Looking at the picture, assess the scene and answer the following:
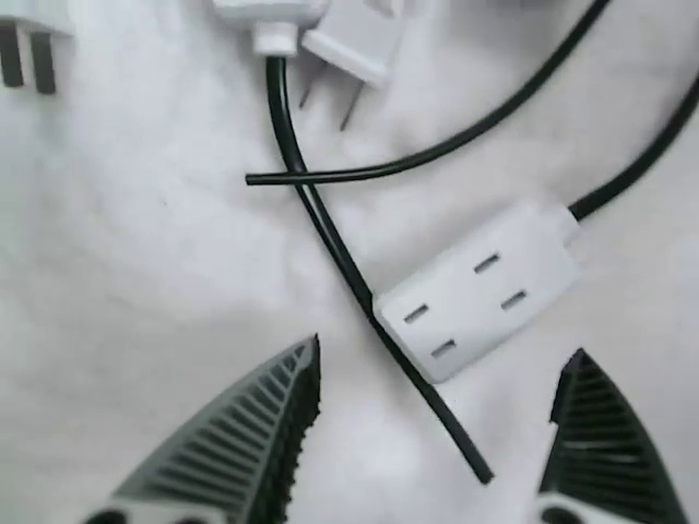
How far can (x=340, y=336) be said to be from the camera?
154 mm

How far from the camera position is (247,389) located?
10.3 cm

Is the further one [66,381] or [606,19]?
[66,381]

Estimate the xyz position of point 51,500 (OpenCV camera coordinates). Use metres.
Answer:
(-0.108, 0.086, 0.177)

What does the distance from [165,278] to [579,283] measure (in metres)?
0.125

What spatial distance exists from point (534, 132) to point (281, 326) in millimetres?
93

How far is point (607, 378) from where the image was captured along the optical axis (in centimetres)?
10.2

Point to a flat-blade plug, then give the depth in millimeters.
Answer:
(355, 49), 121 millimeters

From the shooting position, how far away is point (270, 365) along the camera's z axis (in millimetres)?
111

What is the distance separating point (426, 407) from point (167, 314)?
0.087 metres

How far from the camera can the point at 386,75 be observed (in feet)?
0.404

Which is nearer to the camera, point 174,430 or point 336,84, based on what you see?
point 336,84

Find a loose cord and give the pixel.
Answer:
[330, 234]

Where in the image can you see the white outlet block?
[472, 298]

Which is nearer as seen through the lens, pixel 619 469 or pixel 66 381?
pixel 619 469

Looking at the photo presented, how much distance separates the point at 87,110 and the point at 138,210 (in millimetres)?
31

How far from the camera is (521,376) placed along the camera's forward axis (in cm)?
15.2

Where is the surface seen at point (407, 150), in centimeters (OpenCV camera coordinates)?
(1.6, -3.2, 13.9)

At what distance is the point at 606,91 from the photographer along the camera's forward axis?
0.432 feet

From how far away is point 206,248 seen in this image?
0.496 feet
